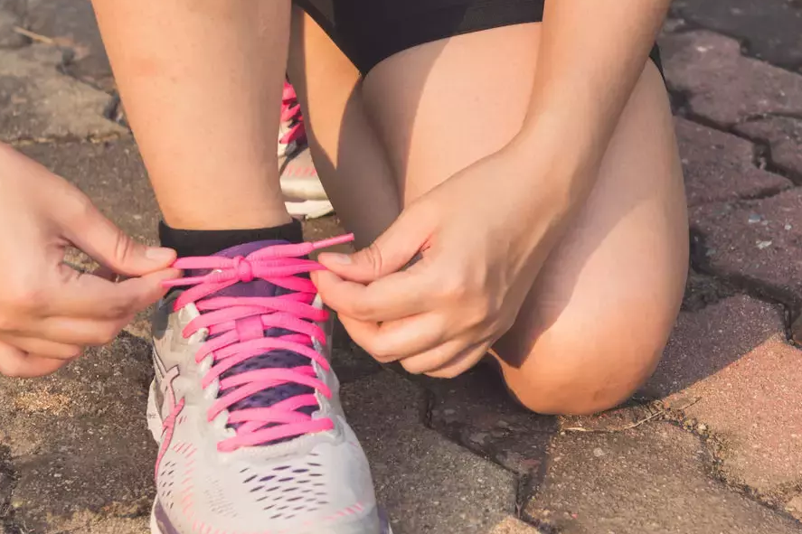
### Find the distance between the black ankle sock and the camera. (Unit: cm) Roughly is fine. Reply in plain English.
In camera coordinates, the black ankle sock has a depth of 116 centimeters.

### Does the pink shoelace at (256, 337) fall at a range of less than 54 centimeters from the camera?
no

### From the camera's viewpoint, is the point at (727, 320) closer in than the point at (383, 332)?
no

### Along the viewing direction, how far away is the running shoe at (256, 435), in cm? Roughly is fine. Reply in plain English.
By my estimate, the running shoe at (256, 435) is 112 centimeters from the camera.

### Determine whether the point at (125, 381) is located at a distance greater than 320 centimeters from the camera.
no

### What's the distance to the point at (448, 255) from the camera position, in cm? Roughly is fine. Reply in plain English.
The depth of the point at (448, 255) is 112 centimeters.

### Can you measure the running shoe at (256, 435) to the black ankle sock at (224, 238), in cm? Roughly is fine. Reply in plain English.
Taking depth into account, the running shoe at (256, 435) and the black ankle sock at (224, 238) are 10 centimeters apart.

